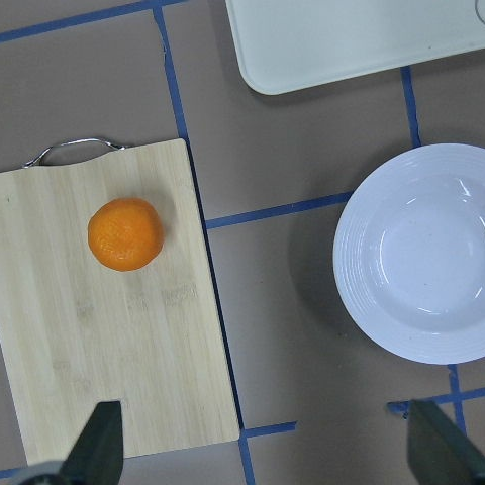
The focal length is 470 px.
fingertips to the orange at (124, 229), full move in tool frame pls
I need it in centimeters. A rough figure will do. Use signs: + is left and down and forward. (11, -4, 28)
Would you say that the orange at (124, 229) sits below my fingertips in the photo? no
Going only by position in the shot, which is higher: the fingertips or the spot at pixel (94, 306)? the spot at pixel (94, 306)
